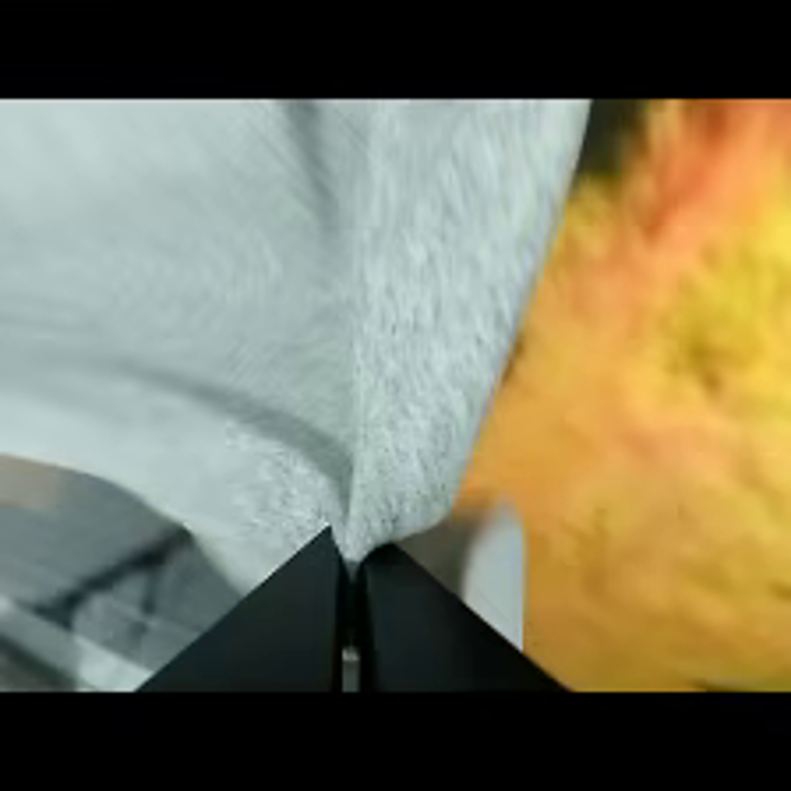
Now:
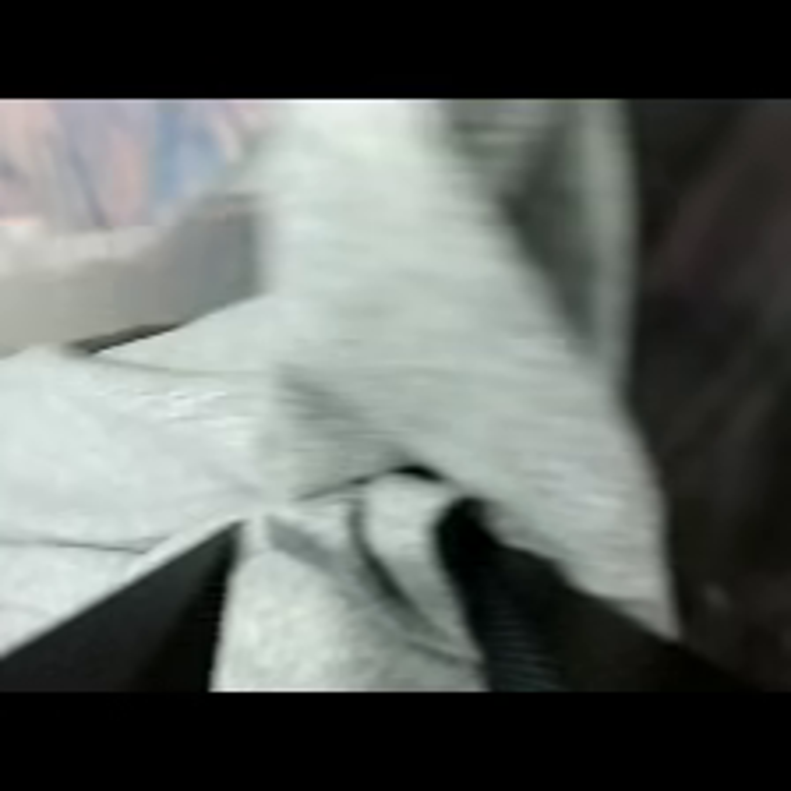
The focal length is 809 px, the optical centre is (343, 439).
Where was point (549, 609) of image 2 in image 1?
on the gripper
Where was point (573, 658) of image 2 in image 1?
on the gripper
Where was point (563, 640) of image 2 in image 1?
on the gripper
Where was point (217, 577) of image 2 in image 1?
on the gripper
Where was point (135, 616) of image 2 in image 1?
on the gripper
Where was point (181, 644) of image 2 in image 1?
on the gripper
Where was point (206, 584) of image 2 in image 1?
on the gripper
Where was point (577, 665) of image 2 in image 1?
on the gripper
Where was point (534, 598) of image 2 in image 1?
on the gripper
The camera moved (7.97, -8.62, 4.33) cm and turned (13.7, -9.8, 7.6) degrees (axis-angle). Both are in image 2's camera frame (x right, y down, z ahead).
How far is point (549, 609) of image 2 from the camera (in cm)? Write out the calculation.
Match in image 1: it moves with the camera, so can't triangulate
Estimated depth ~ 14.9 cm
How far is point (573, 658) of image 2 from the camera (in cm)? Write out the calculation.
Match in image 1: it moves with the camera, so can't triangulate
Estimated depth ~ 13.1 cm
